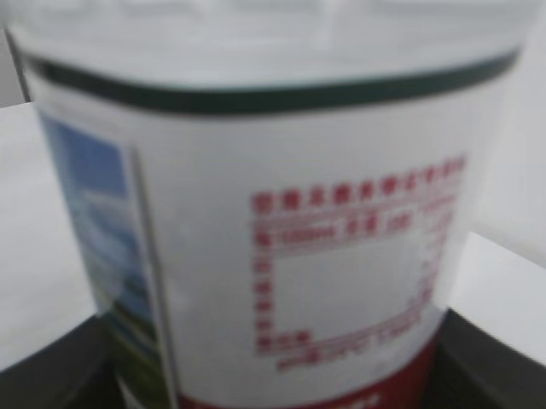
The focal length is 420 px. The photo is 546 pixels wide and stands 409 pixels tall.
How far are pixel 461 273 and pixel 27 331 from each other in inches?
14.52

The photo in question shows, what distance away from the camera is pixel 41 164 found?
547mm

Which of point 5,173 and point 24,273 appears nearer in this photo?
point 24,273

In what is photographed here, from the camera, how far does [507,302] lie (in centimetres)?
36.1

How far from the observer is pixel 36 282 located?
1.198 feet

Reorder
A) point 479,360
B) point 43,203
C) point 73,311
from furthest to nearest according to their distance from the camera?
point 43,203
point 73,311
point 479,360

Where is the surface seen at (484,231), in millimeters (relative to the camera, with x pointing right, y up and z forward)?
(228, -46, 459)

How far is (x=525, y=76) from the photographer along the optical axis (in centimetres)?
38.0

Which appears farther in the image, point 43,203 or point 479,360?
point 43,203

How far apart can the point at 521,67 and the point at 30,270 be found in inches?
18.81

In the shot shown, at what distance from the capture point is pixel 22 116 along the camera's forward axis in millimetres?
684

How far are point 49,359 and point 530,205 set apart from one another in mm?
450

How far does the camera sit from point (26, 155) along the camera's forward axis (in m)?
0.567

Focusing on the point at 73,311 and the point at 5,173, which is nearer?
the point at 73,311

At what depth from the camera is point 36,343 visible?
312 millimetres

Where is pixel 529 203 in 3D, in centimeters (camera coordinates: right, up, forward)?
(25.1, -1.4, 41.5)

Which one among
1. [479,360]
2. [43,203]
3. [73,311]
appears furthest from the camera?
[43,203]

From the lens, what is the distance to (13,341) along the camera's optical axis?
0.312 m

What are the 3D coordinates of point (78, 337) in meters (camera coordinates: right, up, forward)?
(-0.037, -0.028, 0.079)

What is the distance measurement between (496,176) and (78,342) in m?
0.442

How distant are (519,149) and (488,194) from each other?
0.062 metres

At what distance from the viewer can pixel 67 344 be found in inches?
3.03

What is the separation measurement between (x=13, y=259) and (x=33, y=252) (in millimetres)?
17
